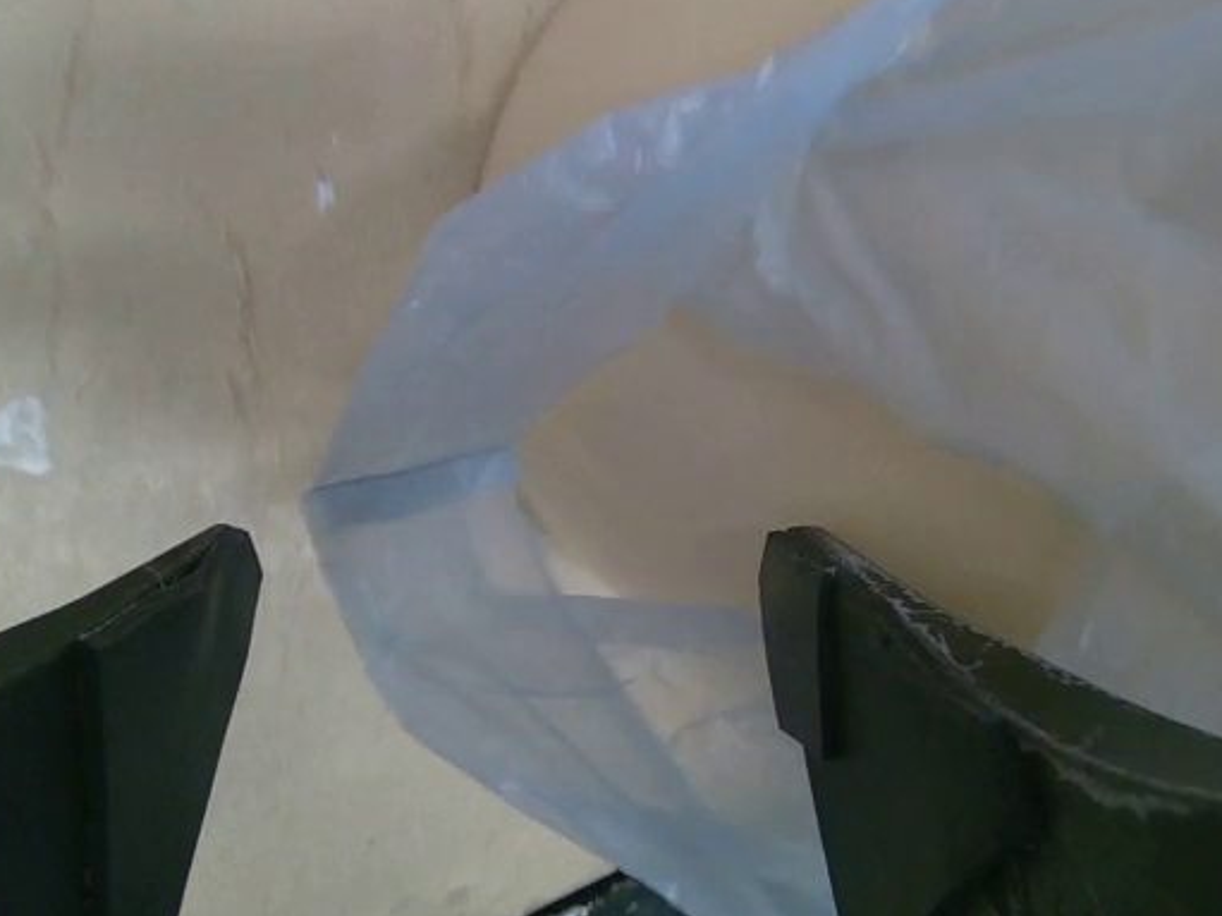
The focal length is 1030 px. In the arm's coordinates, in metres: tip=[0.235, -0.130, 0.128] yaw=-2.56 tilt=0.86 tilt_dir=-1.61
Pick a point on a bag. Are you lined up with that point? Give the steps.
Bag: at (505, 606)
Going straight down, the gripper lands at: (264, 413)
Gap right in the picture ≈ 0.048 m
Gap up in the picture ≈ -0.049 m
Picture right, in the arm's axes = (cos(yaw), sin(yaw)) = (cos(-2.56), sin(-2.56)) = (-0.836, -0.549)
Picture up, in the arm's axes = (-sin(yaw), cos(yaw)) = (0.549, -0.836)
Move = gap right × picture right + gap up × picture up = 0.048 × (-0.836, -0.549) + (-0.049) × (0.549, -0.836) = (-0.067, 0.015) m
Goal = tip + move = (0.235, -0.130) + (-0.067, 0.015) = (0.168, -0.115) m
Distance to move = √((-0.067)² + 0.015²) = 0.069 m
Lined up (within 0.02 m)? 0.069 ≥ 0.02, so no
